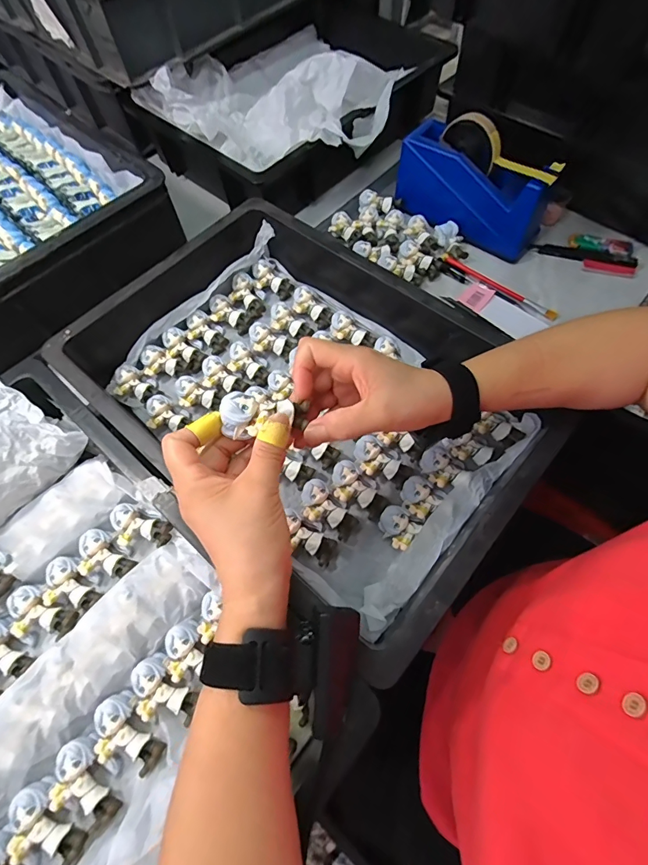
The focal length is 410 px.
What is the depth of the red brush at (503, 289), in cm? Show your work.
Edge pixels: (442, 258), (556, 319)
Real size across the line of sight ≈ 16.7 cm
Size in the image = sqrt((556 - 442)^2 + (319 - 258)^2) = 129 px
Distance from the camera = focal length * real size / size in the image = 410 * 16.7 / 129 = 53.1 cm
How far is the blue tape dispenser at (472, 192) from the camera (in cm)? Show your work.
Edge pixels: (402, 142), (542, 213)
Real size across the line of sight ≈ 20.7 cm
Size in the image = sqrt((542 - 402)^2 + (213 - 142)^2) = 157 px
Distance from the camera = focal length * real size / size in the image = 410 * 20.7 / 157 = 54.1 cm
